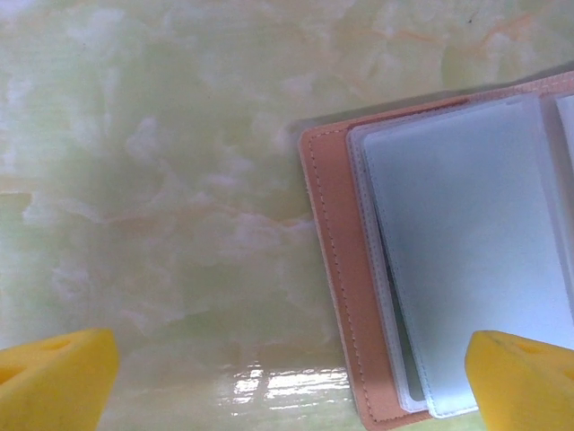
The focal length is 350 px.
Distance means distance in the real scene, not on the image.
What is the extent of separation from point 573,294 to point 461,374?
0.155 ft

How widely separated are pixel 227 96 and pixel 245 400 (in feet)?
0.34

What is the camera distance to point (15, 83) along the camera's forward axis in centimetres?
11.5

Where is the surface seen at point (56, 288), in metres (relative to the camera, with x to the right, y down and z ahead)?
(-0.078, 0.025, 0.117)

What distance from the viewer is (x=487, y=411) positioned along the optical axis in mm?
86

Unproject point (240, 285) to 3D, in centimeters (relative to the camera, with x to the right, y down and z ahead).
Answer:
(-1.6, 2.4, 12.1)

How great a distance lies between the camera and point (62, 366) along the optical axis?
7.3 cm

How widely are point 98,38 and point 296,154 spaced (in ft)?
0.25

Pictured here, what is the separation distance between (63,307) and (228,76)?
0.10 meters

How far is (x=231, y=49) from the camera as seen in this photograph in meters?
0.12

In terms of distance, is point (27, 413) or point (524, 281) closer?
point (27, 413)

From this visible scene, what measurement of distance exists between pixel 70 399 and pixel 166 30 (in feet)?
0.36

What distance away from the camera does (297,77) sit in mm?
120

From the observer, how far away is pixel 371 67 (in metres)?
0.12

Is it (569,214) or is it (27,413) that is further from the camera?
(569,214)

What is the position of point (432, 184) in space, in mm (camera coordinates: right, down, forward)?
(47, -10, 114)

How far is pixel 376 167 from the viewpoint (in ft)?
0.38

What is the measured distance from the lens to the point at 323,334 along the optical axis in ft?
0.40

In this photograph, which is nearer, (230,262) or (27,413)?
(27,413)

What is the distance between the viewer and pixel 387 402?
0.407 ft

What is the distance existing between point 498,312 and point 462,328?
1.3 centimetres
